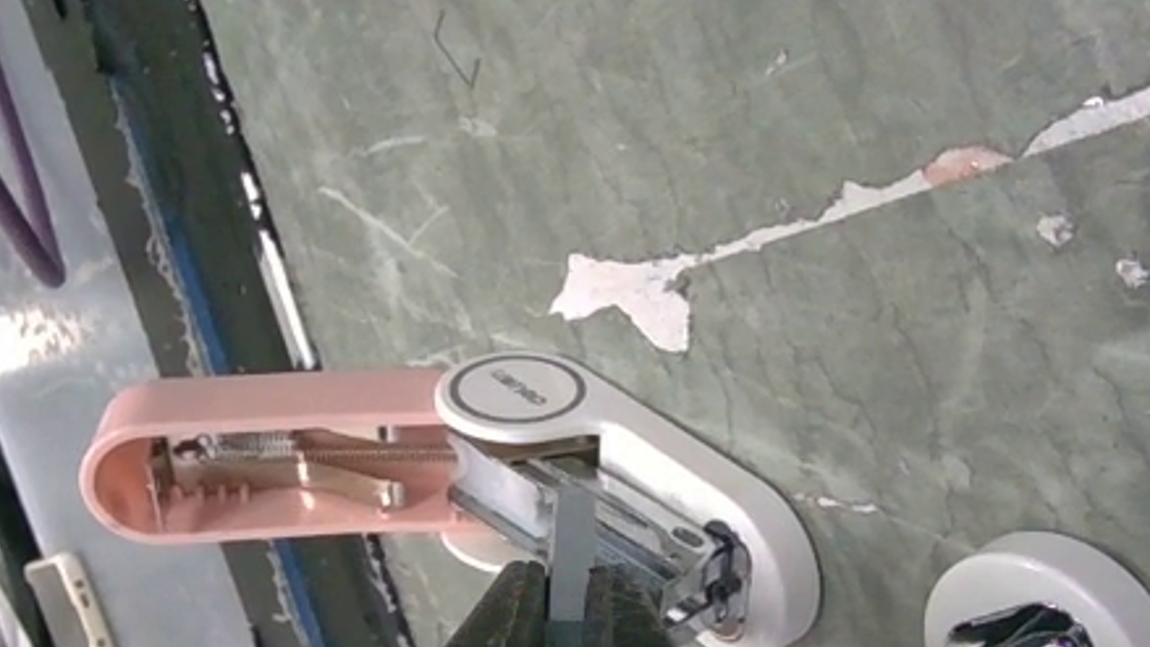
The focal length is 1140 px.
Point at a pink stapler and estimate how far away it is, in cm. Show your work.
Position in the image: (407, 449)
Opposite edges: (114, 403), (808, 540)
Apparent size = √((808 - 114)² + (540 - 403)²) = 707 px
Real size ≈ 10.6 cm
Depth = focal length × real size / apparent size = 1140 × 10.6 / 707 = 17.1 cm
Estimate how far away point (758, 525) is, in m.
0.15
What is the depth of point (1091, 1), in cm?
10.4
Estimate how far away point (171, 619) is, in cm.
47.3
